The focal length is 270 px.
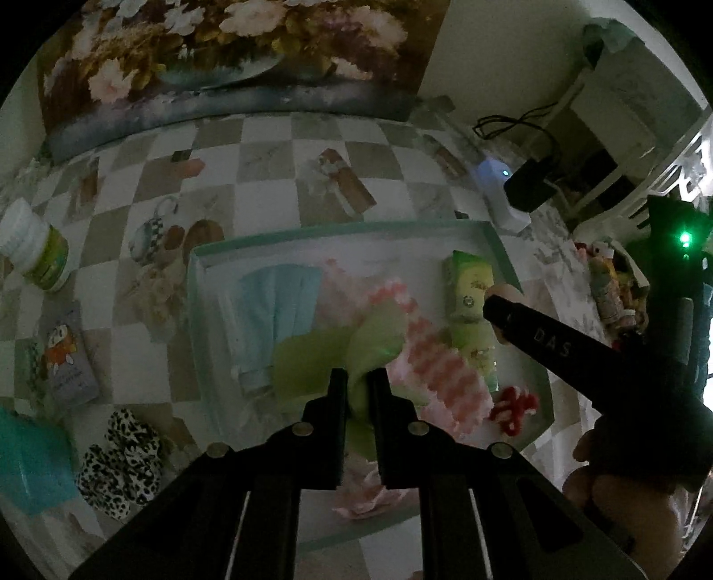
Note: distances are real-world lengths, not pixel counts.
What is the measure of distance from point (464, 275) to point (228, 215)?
0.221 meters

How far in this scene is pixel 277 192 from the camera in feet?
0.788

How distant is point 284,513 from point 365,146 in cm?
34.6

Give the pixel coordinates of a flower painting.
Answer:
[232, 58]

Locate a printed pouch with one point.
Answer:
(67, 352)

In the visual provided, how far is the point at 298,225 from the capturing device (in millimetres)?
234

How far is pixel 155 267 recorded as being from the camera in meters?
0.191

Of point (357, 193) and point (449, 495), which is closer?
point (449, 495)

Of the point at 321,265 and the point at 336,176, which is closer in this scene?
the point at 321,265

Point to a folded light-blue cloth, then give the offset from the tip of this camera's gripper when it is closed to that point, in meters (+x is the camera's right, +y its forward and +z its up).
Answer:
(276, 307), offset (-0.050, 0.039, 0.034)

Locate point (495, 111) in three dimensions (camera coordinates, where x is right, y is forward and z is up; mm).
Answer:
(281, 391, 390)

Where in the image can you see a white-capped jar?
(33, 250)

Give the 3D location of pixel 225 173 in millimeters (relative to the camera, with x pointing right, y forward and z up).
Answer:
(-133, 234, 136)

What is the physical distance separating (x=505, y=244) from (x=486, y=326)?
14.9 cm

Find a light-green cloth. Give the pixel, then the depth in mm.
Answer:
(307, 361), 156 mm

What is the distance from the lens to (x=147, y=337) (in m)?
0.172

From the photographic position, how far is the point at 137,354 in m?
0.166

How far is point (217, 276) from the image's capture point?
0.197 meters

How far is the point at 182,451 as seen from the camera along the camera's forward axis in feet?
0.503

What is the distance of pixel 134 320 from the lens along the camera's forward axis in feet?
0.566

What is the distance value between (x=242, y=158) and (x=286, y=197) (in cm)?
7.8

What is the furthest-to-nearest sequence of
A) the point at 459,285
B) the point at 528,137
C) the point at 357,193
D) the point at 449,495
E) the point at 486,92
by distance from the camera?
1. the point at 528,137
2. the point at 486,92
3. the point at 357,193
4. the point at 459,285
5. the point at 449,495
